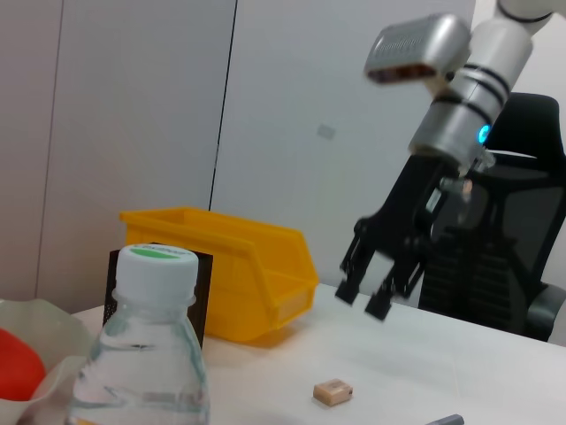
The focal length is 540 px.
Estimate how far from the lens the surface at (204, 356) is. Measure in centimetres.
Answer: approx. 55.7 centimetres
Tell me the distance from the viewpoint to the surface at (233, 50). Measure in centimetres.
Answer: approx. 95.3 centimetres
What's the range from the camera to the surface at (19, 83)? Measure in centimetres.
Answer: approx. 56.2 centimetres
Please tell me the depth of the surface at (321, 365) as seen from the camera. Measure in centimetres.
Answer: approx. 57.7 centimetres
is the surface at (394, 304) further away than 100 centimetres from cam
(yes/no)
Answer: no
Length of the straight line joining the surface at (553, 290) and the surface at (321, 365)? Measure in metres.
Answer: approx. 1.054 metres
